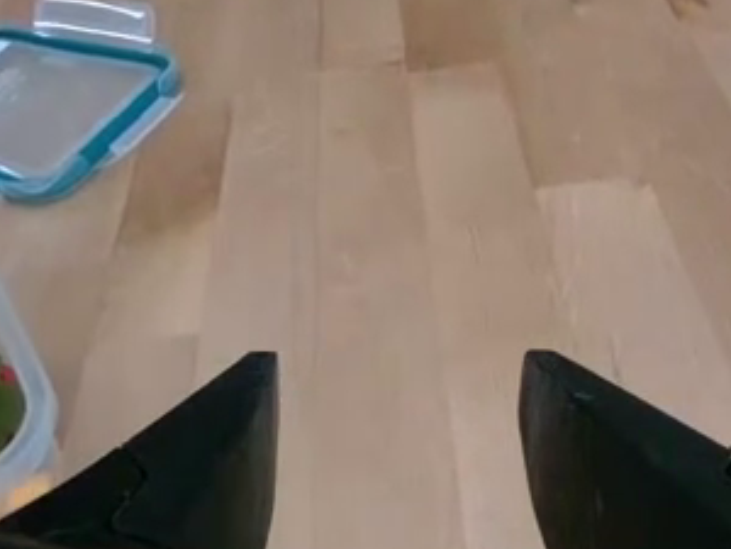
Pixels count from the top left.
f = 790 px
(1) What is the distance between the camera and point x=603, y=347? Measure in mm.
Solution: 282
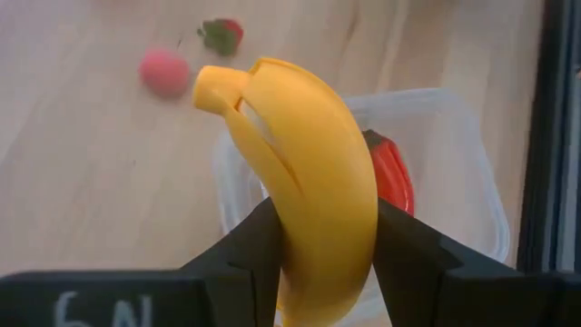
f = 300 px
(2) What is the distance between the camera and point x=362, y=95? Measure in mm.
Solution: 240
